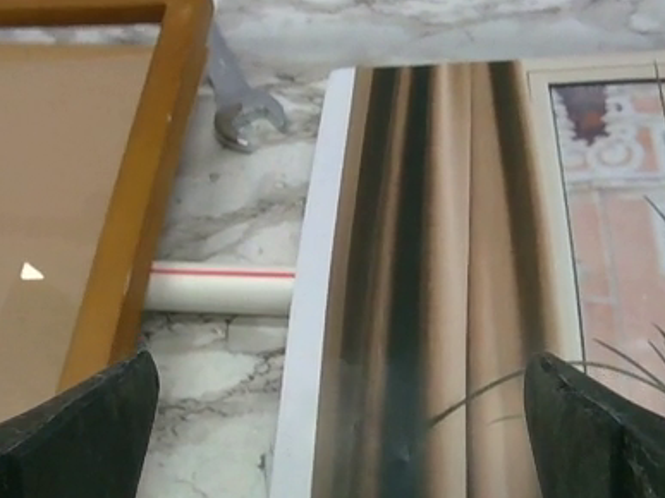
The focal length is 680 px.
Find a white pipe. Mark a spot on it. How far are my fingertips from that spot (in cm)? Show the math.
Where the fingertips would meet: at (336, 371), depth ≈ 14.9 cm
White pipe: at (179, 287), depth ≈ 32.5 cm
Forward = object depth - fingertip depth = 32.5 - 14.9 = 17.6 cm
Right of the fingertips ≈ -8.2 cm
Down from the fingertips ≈ -1.7 cm
Total distance = sqrt(forward^2 + right^2 + down^2) = sqrt(17.6^2 + (-8.2)^2 + (-1.7)^2) = 19.5 cm
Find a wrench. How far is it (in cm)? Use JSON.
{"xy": [241, 102], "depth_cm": 42.2}
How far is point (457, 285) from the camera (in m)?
0.31
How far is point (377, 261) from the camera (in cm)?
32.2
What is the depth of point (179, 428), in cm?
31.3
